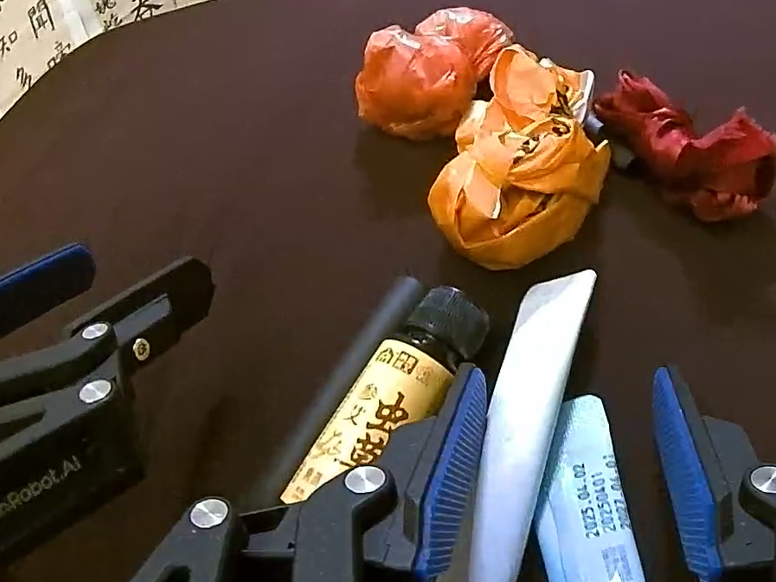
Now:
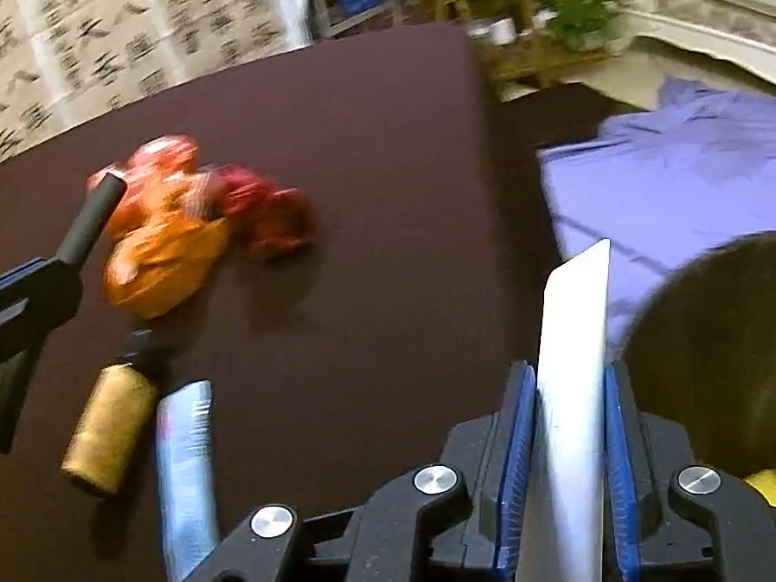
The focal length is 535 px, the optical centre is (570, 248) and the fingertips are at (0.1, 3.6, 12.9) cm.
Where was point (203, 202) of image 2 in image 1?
[592, 113]
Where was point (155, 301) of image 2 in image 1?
[519, 248]
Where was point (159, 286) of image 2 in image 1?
[533, 227]
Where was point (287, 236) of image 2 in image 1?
[751, 194]
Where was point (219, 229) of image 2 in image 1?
[603, 156]
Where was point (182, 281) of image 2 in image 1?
[559, 225]
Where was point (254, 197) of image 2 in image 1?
[706, 130]
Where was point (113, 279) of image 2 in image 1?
[460, 200]
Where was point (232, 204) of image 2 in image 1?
[661, 131]
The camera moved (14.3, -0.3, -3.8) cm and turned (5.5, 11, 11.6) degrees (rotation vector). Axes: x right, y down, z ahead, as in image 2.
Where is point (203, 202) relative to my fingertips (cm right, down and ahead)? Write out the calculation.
Same point in image 1: (592, 113)
Lens distortion: too large to triangulate
Depth by eye ≈ 21.0 cm
Right of the camera ≈ -17.5 cm
Down from the camera ≈ -2.2 cm
Offset = (right, down, depth) - fingertips = (-17.5, -2.2, 21.0) - (0.1, 3.6, 12.9) = (-17.6, -5.8, 8.1) cm
Is that point where the fingertips would close? no
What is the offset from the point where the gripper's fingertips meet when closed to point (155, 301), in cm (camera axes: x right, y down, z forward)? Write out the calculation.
Same point in image 1: (519, 248)
Lens distortion: too large to triangulate
Depth by eye ≈ 18.4 cm
Right of the camera ≈ -18.5 cm
Down from the camera ≈ 2.4 cm
Offset = (right, down, depth) - fingertips = (-18.5, 2.4, 18.4) - (0.1, 3.6, 12.9) = (-18.6, -1.2, 5.5) cm
Is that point where the fingertips would close? no
